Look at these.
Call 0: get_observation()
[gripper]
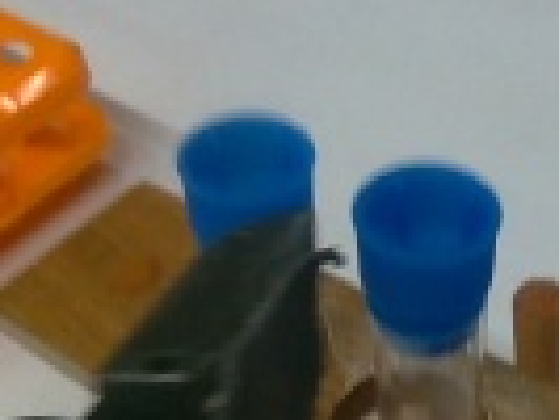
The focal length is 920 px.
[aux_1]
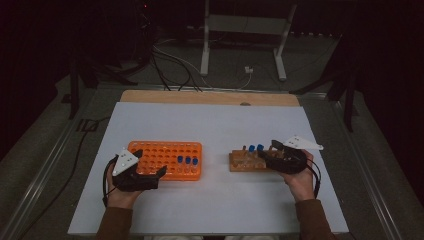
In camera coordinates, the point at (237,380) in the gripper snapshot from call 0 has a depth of 2.8 inches.
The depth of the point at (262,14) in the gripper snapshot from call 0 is 14.7 inches.
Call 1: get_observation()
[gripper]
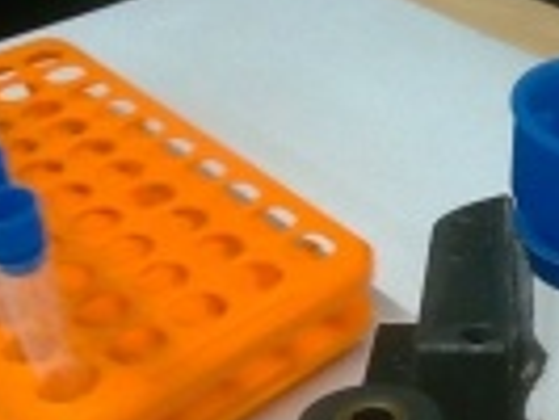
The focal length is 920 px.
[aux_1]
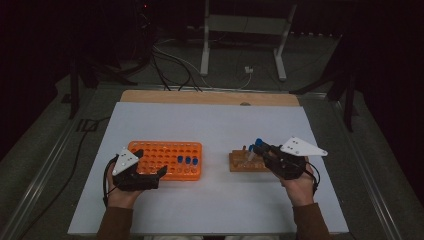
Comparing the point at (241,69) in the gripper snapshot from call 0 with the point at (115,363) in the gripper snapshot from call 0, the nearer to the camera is the point at (115,363) in the gripper snapshot from call 0.
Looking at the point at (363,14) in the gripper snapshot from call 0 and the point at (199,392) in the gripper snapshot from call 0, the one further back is the point at (363,14) in the gripper snapshot from call 0.
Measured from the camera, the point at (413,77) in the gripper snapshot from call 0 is 12.7 inches away.
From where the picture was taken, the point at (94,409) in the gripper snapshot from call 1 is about 10.9 inches away.
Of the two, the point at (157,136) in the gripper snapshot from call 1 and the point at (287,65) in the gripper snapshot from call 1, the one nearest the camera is the point at (157,136) in the gripper snapshot from call 1.
